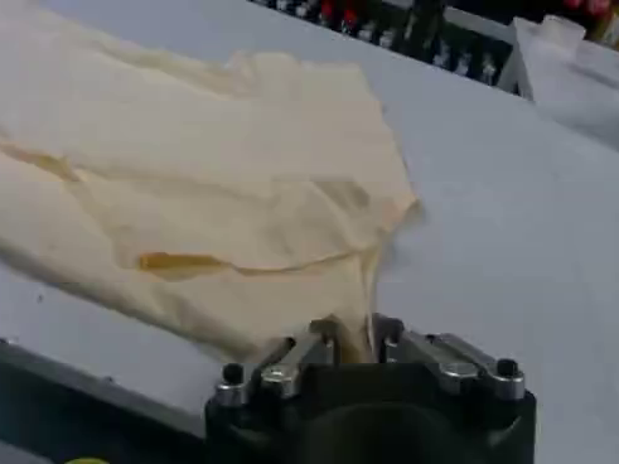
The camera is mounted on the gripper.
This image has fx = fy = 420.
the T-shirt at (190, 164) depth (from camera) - 346 mm
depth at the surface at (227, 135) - 389 mm
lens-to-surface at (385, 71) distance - 577 mm
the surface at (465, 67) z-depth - 1343 mm
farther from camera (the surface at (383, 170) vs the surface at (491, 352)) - The surface at (383, 170)
